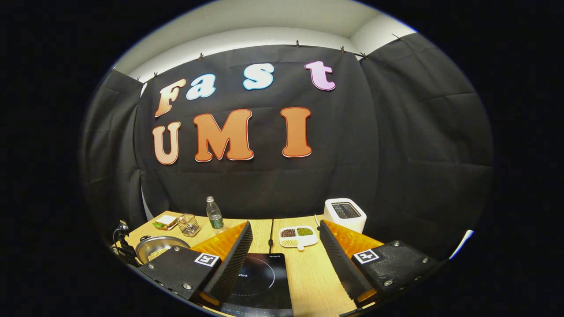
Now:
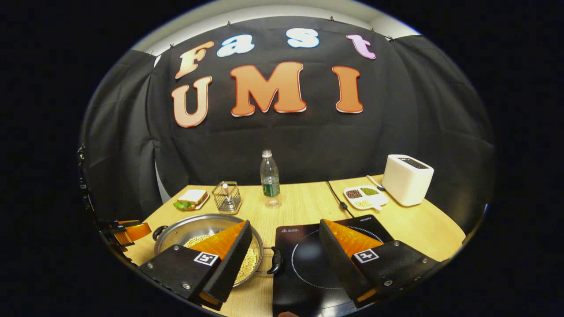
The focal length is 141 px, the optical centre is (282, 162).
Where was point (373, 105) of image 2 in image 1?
[325, 145]
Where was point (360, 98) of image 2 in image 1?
[308, 140]
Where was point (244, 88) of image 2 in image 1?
[203, 136]
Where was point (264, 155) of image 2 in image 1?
[208, 200]
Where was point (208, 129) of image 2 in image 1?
[179, 168]
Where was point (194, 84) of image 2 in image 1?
[168, 127]
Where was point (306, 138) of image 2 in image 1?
[253, 181]
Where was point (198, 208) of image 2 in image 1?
[170, 229]
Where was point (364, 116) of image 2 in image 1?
[313, 158]
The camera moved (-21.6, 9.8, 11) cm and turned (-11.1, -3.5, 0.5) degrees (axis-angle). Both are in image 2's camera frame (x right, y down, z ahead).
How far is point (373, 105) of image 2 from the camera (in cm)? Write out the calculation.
In image 1: (325, 145)
Lens distortion: too large to triangulate
Estimated depth ≈ 58.0 cm
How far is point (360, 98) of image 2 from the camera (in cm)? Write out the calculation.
In image 1: (308, 140)
Lens distortion: too large to triangulate
Estimated depth ≈ 57.2 cm
